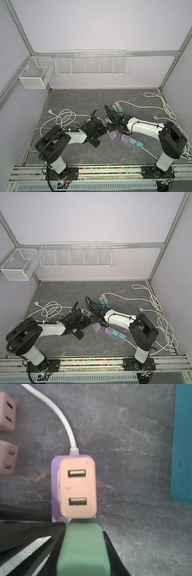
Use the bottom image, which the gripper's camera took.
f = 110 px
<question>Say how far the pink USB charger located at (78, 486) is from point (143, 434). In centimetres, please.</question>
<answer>About 12.7 centimetres</answer>
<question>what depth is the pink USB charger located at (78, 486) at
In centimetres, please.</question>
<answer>About 7.3 centimetres</answer>
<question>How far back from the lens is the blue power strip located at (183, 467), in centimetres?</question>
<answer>About 13.8 centimetres</answer>
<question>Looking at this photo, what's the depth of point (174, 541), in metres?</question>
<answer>About 0.157 metres</answer>
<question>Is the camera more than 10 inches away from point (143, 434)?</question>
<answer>Nope</answer>
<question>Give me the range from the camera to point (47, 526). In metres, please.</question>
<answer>About 0.095 metres</answer>
